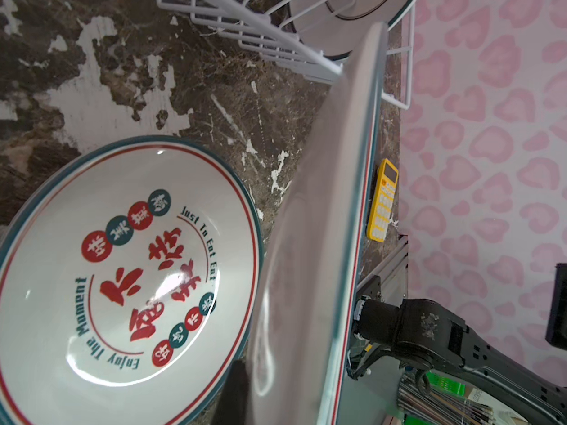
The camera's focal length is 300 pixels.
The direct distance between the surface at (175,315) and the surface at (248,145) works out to 16 cm.
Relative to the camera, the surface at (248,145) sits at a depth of 30 cm.
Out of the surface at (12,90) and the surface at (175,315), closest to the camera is the surface at (12,90).
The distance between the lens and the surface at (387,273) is 68 cm.
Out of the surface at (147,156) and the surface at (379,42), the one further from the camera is the surface at (147,156).
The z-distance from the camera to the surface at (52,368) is 16 cm.
